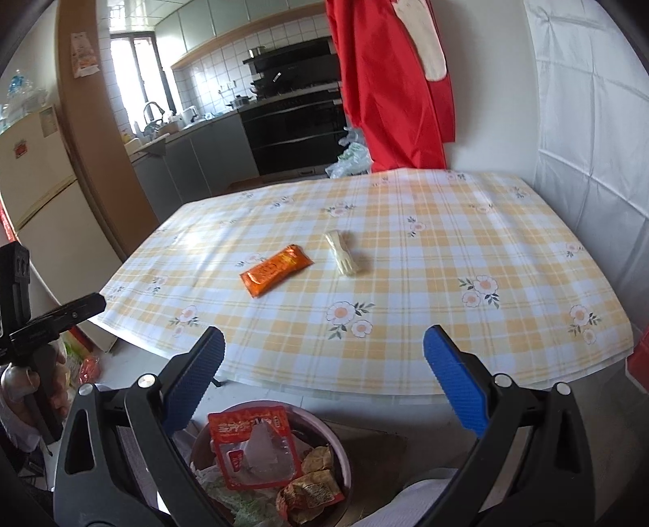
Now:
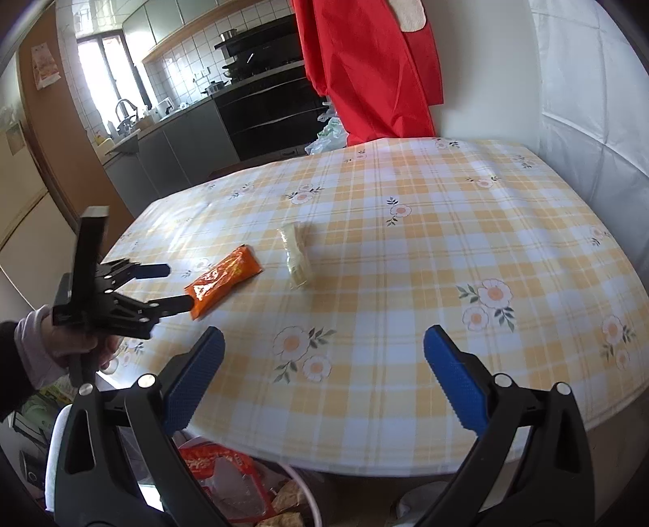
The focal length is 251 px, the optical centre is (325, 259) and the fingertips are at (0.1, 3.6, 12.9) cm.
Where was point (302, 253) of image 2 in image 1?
[347, 252]
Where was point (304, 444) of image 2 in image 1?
[354, 380]
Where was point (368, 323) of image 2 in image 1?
[397, 299]
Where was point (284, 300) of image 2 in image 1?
[333, 284]
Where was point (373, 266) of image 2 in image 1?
[398, 264]
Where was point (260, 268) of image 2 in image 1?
[311, 262]
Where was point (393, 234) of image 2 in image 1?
[412, 242]
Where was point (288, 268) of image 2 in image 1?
[336, 262]
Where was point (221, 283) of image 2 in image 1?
[278, 271]
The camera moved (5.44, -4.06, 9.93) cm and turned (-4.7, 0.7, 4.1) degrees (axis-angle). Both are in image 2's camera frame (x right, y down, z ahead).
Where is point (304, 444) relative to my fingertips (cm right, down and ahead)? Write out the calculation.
Match in image 1: (354, 380)
Lens distortion: too large to triangulate
Depth by eye ≈ 16.3 cm
Right of the camera ≈ -1.7 cm
Down from the camera ≈ 15.0 cm
From the fingertips = (right, down, depth) - fingertips = (-1.7, 15.0, 16.3) - (0.1, 3.6, 12.9) = (-1.8, 11.4, 3.4) cm
If I closed now, would that point be between the fingertips? no
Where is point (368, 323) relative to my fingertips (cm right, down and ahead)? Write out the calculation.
Match in image 1: (397, 299)
Lens distortion: small
With the camera's turn undone = (397, 299) rotated by (4.7, -0.7, -4.1) degrees = (395, 273)
Shift in y = 273 - 323 = -50 px
Pixels from centre = 273 - 259 = 14 px
Depth = (focal length × move down - pixels from centre × move ahead) / shift = (251 × (-4.06) - 14 × 9.93) / (-50) = (-1019.06 - 139.02) / (-50) = -1158.08 / (-50) = 23.2 cm
Right of the camera ≈ 4.1 cm
Down from the camera ≈ 6.1 cm
From the fingertips = (right, down, depth) - fingertips = (4.1, 6.1, 23.2) - (0.1, 3.6, 12.9) = (4.0, 2.5, 10.3) cm
If I closed now, would that point be between the fingertips? no
